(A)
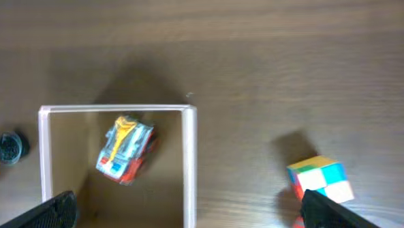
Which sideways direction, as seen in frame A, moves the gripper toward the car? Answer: Left.
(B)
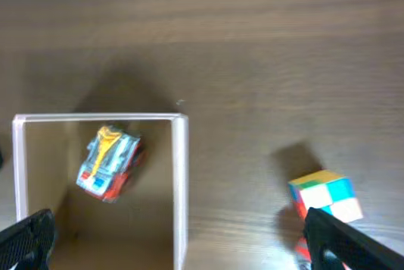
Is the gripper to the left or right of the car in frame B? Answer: Right.
